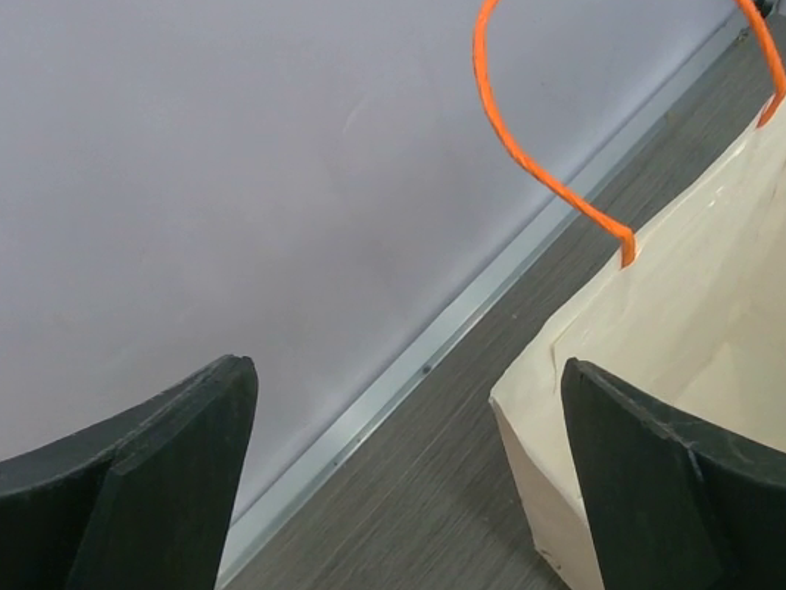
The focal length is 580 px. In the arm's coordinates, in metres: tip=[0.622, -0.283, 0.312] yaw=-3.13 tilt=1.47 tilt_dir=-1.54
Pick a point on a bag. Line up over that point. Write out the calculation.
Bag: at (745, 320)
Spot straight below the gripper: (506, 562)
Error right in the picture ≈ 0.182 m
Error up in the picture ≈ 0.142 m
Picture right, in the arm's axes = (cos(yaw), sin(yaw)) = (cos(-3.13), sin(-3.13)) = (-1.000, -0.012)
Picture up, in the arm's axes = (-sin(yaw), cos(yaw)) = (0.012, -1.000)
Move = error right · picture right + error up · picture up = 0.182 · (-1.000, -0.012) + 0.142 · (0.012, -1.000) = (-0.180, -0.144) m
Target = tip + move = (0.622, -0.283) + (-0.180, -0.144) = (0.442, -0.427) m
Distance to move = √((-0.180)² + (-0.144)²) = 0.231 m
Lined up already (within 0.02 m)? 0.231 ≥ 0.02, so no
